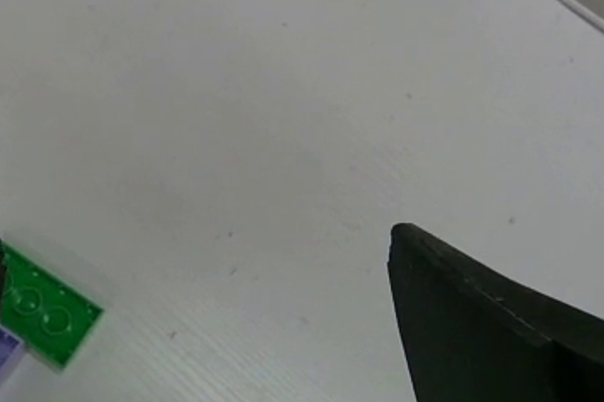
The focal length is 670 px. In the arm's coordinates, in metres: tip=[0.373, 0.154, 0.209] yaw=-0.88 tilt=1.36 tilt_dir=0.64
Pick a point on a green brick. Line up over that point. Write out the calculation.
Green brick: pixel (43, 311)
Where the gripper would land: (133, 379)
Gap right in the picture ≈ -0.043 m
Gap up in the picture ≈ 0.028 m
Picture right, in the arm's axes = (cos(yaw), sin(yaw)) = (cos(-0.88), sin(-0.88)) = (0.637, -0.771)
Picture up, in the arm's axes = (-sin(yaw), cos(yaw)) = (0.771, 0.637)
Move = gap right × picture right + gap up × picture up = -0.043 × (0.637, -0.771) + 0.028 × (0.771, 0.637) = (-0.006, 0.051) m
New position = tip + move = (0.373, 0.154) + (-0.006, 0.051) = (0.367, 0.205) m
Length of the move = √((-0.006)² + 0.051²) = 0.051 m
Lined up before moving (within 0.02 m)? 0.051 ≥ 0.02, so no
